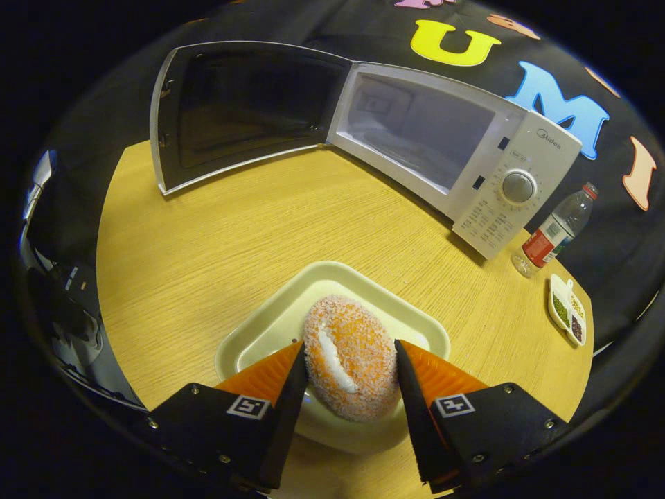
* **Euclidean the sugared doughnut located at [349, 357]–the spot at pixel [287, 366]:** 3.6 cm.
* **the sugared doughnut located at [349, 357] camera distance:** 11.2 cm.
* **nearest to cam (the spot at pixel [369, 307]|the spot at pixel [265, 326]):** The spot at pixel [265, 326].
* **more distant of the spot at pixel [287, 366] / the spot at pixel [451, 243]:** The spot at pixel [451, 243].
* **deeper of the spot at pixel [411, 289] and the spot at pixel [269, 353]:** The spot at pixel [411, 289].
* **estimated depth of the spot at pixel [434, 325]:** 17.1 cm.
